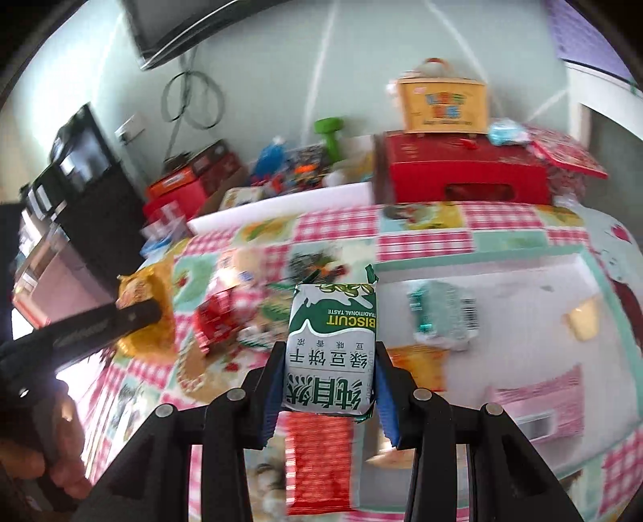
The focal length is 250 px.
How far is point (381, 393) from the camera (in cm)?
8.9
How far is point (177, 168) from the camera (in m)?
0.560
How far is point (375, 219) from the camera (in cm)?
33.9
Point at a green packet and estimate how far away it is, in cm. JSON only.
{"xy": [333, 319], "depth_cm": 11.0}
